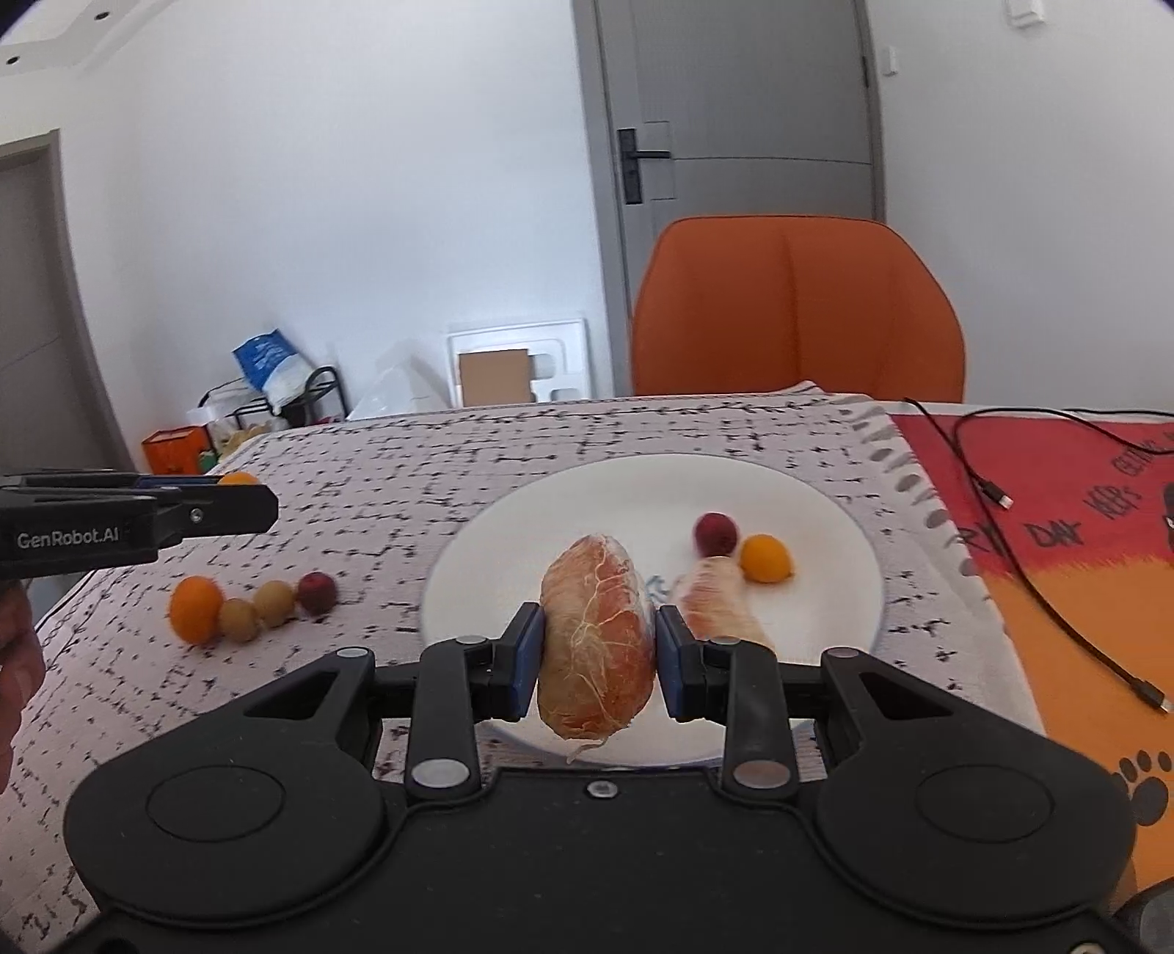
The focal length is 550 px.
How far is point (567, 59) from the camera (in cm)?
126.4
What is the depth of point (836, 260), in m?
0.69
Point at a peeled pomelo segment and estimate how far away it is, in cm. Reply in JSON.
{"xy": [596, 639], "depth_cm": 12.5}
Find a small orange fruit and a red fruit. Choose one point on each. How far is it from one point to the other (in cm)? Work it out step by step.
Small orange fruit: pixel (765, 558), depth ~ 25.7 cm
Red fruit: pixel (318, 591), depth ~ 28.1 cm
Gap across the image ~ 24.4 cm
Depth gap = 28.1 - 25.7 = 2.4 cm
Distance = sqrt(gap across the image**2 + depth gap**2) = sqrt(24.4**2 + 2.4**2) = 24.5 cm
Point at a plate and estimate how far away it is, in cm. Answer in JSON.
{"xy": [588, 500], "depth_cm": 31.5}
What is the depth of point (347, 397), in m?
1.91
